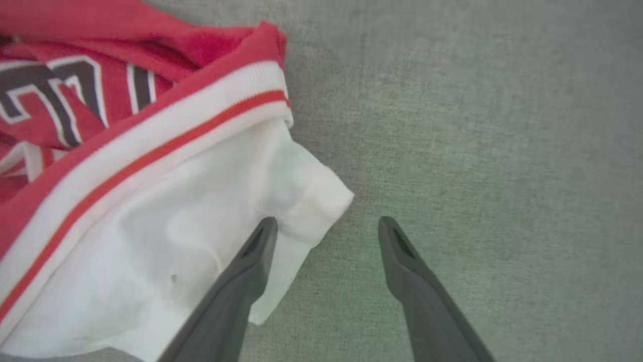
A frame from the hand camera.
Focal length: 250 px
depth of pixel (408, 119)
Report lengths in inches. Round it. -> About 5 inches from the camera.
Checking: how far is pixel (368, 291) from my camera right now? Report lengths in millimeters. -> That's 140 millimeters.
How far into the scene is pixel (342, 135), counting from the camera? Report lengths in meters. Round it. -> Roughly 0.13 meters from the viewpoint.
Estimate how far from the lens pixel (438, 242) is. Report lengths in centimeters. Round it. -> Maybe 13 centimeters.
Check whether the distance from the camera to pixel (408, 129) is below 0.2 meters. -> yes
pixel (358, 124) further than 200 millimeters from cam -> no
